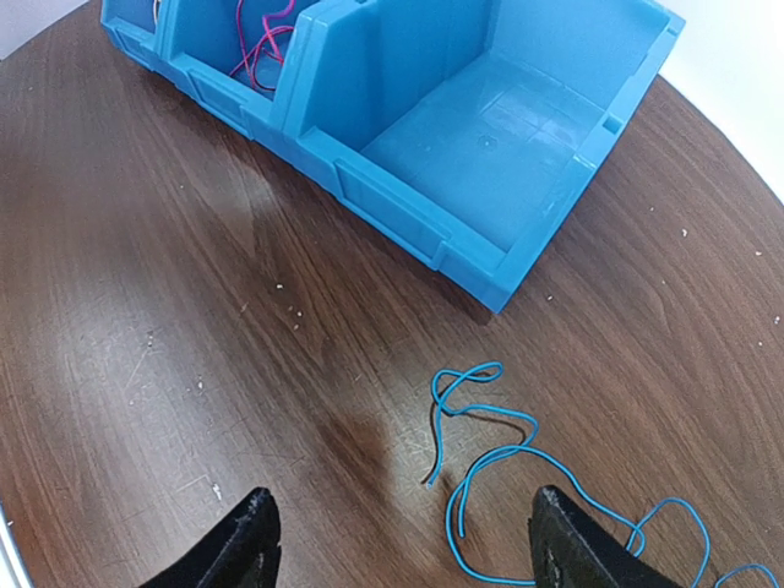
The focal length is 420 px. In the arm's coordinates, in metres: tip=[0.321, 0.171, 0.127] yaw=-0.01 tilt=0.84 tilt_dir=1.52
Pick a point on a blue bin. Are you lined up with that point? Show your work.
Blue bin: pixel (458, 121)
Going straight down, the gripper lands at: (396, 490)
Gap right in the image ≈ 0.049 m
Gap up in the image ≈ 0.243 m
Image right, in the arm's axes = (cos(yaw), sin(yaw)) = (cos(-0.01), sin(-0.01)) = (1.000, -0.010)
Image up, in the arm's axes = (-sin(yaw), cos(yaw)) = (0.010, 1.000)
Move = gap right × image right + gap up × image up = 0.049 × (1.000, -0.010) + 0.243 × (0.010, 1.000) = (0.051, 0.243) m
Target = tip + move = (0.321, 0.171) + (0.051, 0.243) = (0.372, 0.414) m
Length of the move = √(0.051² + 0.243²) = 0.248 m
Lined up (within 0.02 m)? 0.248 ≥ 0.02, so no
